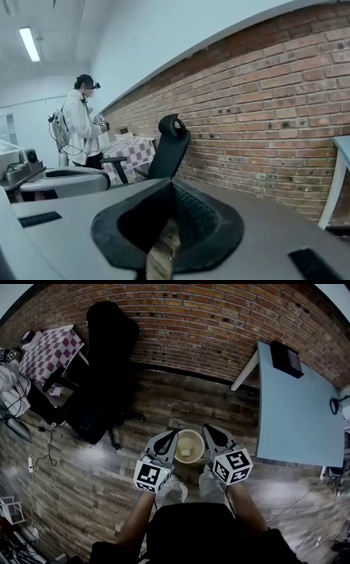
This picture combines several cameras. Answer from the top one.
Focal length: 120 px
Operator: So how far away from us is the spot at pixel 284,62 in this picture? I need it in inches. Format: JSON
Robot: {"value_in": 17.6}
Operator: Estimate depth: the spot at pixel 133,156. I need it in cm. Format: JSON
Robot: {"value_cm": 135.5}
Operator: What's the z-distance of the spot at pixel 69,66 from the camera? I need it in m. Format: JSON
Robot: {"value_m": 2.522}
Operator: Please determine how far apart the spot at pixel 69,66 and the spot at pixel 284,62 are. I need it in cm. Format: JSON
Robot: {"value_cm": 448.2}
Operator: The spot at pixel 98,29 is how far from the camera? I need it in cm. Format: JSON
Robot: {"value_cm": 171.5}
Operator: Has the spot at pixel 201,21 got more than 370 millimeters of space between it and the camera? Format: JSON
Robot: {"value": true}
